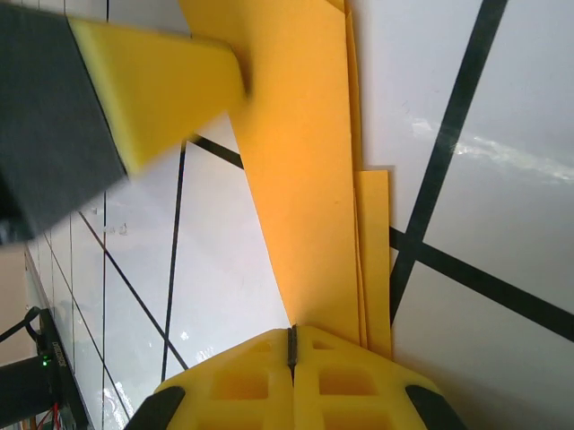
Distance of point (78, 405) from the lens? Roughly 36.9 cm.
Distance from point (109, 66) to point (452, 205)? Roughly 7.6 cm.
Find which of point (286, 257) and point (109, 66) lies farther from the camera. Point (286, 257).
Point (147, 78) — depth? Roughly 8.2 cm.
Using depth, how far is point (244, 163) from point (78, 405)? Roughly 39.6 cm.
Let me check the distance from point (135, 296) to point (286, 257). Roughly 13.8 cm.
